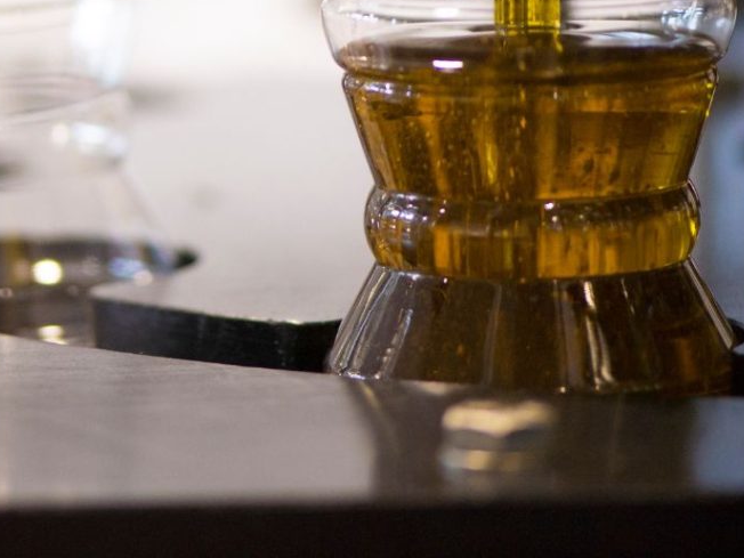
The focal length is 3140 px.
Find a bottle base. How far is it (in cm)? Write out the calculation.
Position in the image: (541, 332)
Edges: (341, 329), (730, 336)
Span in pixels = sqrt((730 - 341)^2 + (336 - 329)^2) = 389 px
Real span ≈ 8.2 cm
Depth = focal length * real span / span in pixels = 3140 * 8.2 / 389 = 66.2 cm
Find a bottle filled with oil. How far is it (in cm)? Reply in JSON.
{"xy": [533, 75], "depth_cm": 65.8}
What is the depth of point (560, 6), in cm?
68.4
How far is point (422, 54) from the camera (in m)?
0.672
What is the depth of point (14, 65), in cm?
88.8
